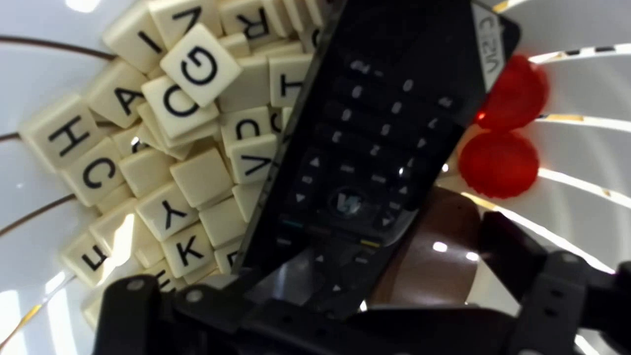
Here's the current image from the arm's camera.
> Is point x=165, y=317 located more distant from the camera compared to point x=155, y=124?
No.
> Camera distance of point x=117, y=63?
4.4 inches.
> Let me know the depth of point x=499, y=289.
6.8 inches.
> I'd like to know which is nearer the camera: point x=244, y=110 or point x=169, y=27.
Point x=169, y=27.
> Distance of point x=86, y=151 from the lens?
4.7 inches.
